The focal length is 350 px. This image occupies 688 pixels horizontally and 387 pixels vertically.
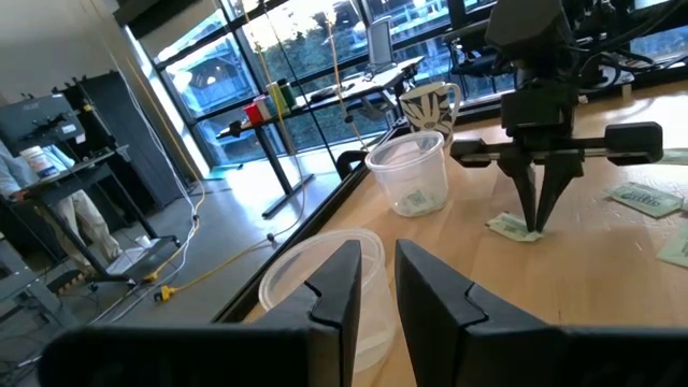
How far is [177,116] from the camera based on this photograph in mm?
4650

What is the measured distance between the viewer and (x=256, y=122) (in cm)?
256.3

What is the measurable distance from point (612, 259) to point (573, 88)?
154 mm

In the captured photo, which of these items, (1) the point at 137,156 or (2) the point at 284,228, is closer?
(2) the point at 284,228

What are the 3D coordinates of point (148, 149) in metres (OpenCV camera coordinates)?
(-2.393, -0.569, 4.175)

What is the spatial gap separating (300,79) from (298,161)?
0.889m

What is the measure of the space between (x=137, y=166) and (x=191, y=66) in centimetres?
141.8

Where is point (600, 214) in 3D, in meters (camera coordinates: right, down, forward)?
(0.250, 0.017, 0.338)

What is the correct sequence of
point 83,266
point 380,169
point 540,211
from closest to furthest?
point 540,211
point 380,169
point 83,266

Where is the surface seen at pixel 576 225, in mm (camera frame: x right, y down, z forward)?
(226, 28, 338)

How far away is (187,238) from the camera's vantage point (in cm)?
329.1

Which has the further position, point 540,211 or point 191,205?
point 191,205

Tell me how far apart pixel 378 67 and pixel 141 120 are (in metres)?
3.020

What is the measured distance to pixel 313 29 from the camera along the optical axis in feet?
11.376

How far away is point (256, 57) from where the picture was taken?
394.2 centimetres

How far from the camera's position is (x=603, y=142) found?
32.3 cm

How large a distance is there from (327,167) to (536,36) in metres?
3.298

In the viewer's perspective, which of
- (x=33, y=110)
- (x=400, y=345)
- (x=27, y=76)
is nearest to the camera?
(x=400, y=345)

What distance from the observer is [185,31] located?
13.549 ft

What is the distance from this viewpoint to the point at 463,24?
111.9 cm

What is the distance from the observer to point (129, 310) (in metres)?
2.466

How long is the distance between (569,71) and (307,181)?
3.227 metres

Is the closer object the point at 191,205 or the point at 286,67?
the point at 286,67
